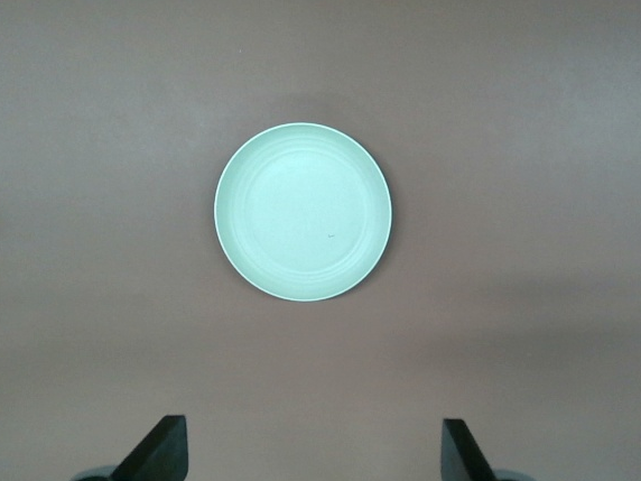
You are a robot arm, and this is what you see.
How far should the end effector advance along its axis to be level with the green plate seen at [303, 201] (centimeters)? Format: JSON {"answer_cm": 42.0}
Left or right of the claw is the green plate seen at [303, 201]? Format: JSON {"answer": "left"}
